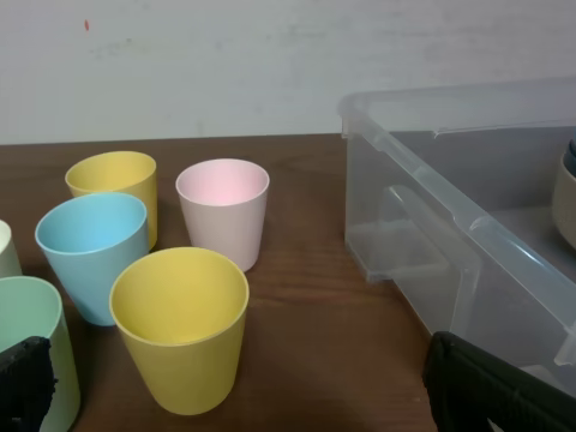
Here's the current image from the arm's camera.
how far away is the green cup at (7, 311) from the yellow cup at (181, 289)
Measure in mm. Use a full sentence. The distance from the yellow cup at (181, 289) to the green cup at (7, 311) is 105 mm.
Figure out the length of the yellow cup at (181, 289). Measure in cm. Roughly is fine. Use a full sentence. The longest side of the yellow cup at (181, 289) is approximately 10 cm.
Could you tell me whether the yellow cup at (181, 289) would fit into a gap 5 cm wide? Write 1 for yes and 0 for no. 0
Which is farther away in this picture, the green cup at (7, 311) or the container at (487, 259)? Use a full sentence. Of the two, the green cup at (7, 311) and the container at (487, 259), the farther is the green cup.
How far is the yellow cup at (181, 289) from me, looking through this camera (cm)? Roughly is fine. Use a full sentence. The yellow cup at (181, 289) has a depth from the camera of 25 cm.
